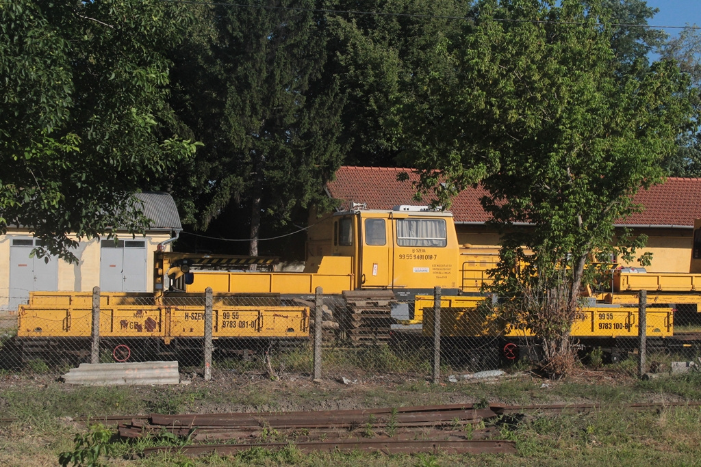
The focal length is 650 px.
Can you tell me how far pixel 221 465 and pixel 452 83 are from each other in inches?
301

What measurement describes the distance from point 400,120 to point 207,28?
21471 mm

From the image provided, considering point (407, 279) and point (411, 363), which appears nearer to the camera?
point (411, 363)

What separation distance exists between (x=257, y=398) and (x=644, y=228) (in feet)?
66.7

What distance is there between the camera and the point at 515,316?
10617 mm

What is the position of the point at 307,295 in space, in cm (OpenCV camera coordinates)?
(-93, 131, 1375)

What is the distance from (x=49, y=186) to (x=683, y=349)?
12207mm

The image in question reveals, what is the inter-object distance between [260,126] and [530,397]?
53.7 feet

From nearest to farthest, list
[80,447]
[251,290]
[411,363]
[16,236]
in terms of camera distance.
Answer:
[80,447], [411,363], [251,290], [16,236]

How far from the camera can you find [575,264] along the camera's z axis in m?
10.6

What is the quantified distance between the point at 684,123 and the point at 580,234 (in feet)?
8.81

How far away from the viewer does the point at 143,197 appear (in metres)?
23.1

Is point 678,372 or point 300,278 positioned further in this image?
point 300,278

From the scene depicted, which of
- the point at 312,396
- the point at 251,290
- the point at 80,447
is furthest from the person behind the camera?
the point at 251,290

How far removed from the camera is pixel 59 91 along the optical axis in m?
8.85

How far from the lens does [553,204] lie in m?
10.4

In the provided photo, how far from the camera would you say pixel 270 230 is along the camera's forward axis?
2509cm

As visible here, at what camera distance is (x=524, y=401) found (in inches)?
364

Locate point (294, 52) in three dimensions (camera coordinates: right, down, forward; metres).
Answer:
(-2.09, -6.80, 24.20)

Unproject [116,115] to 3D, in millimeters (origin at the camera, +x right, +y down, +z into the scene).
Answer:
(-3557, -1797, 9797)

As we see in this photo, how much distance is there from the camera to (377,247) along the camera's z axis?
1455 centimetres

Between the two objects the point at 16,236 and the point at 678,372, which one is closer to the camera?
the point at 678,372

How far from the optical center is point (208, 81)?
2362cm
